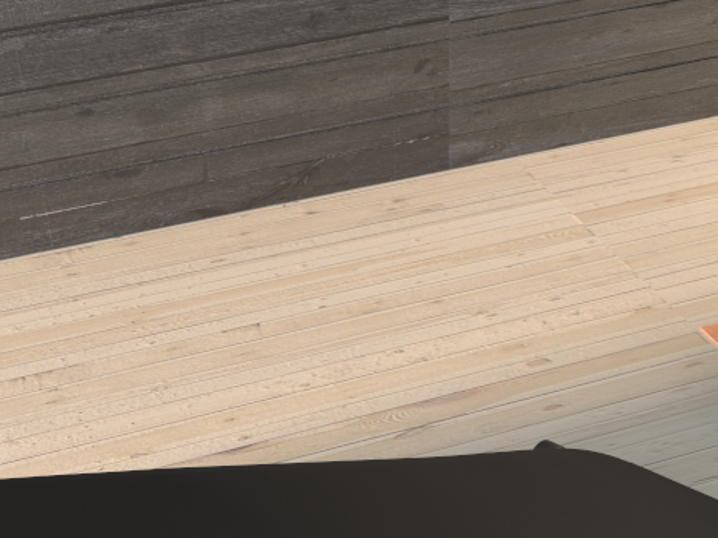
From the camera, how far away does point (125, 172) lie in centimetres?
228

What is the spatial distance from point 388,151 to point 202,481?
4.97 feet

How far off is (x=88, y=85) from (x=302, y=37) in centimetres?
36

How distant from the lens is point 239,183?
237 centimetres

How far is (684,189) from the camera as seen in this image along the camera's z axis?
7.90 feet

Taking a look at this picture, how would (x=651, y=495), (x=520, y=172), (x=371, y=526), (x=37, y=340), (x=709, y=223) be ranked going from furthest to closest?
(x=520, y=172), (x=709, y=223), (x=37, y=340), (x=651, y=495), (x=371, y=526)

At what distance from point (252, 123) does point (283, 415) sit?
0.63 metres

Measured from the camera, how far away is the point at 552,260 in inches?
87.2

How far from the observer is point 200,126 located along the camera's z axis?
229 centimetres

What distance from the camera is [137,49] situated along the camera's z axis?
7.18ft

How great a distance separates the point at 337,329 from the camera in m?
2.06

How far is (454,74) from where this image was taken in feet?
7.91

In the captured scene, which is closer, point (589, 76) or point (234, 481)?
point (234, 481)

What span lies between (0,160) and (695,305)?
1.12 meters

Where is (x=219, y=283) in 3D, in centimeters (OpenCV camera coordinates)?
(-22, 2, 219)

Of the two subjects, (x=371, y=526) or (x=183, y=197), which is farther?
(x=183, y=197)

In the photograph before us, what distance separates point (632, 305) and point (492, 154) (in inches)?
20.9

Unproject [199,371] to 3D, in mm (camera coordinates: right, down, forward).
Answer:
(-233, 149, 1980)

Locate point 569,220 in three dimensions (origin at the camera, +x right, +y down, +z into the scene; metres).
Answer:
(0.36, -0.08, 2.33)

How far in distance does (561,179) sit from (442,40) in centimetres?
33

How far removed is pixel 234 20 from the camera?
2.22 m

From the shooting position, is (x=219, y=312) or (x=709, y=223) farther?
(x=709, y=223)

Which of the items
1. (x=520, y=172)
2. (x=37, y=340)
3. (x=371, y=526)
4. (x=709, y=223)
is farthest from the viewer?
(x=520, y=172)
